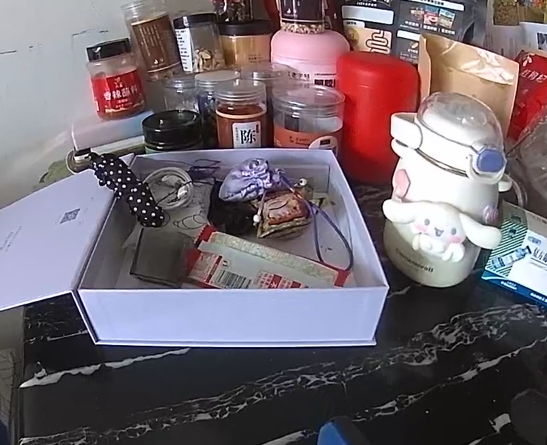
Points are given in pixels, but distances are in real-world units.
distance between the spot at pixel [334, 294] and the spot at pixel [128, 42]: 44 centimeters
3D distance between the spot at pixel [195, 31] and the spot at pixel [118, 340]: 41 centimeters
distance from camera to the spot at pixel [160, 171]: 42 centimeters
